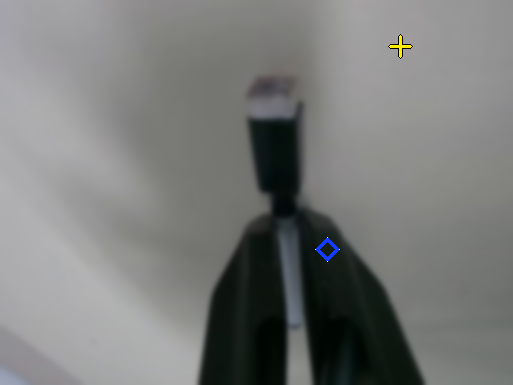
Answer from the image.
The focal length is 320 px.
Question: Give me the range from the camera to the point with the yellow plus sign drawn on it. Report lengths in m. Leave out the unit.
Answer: 0.067

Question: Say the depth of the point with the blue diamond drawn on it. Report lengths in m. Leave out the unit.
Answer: 0.074

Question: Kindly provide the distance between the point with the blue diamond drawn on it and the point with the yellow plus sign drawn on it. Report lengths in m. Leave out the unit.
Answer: 0.047

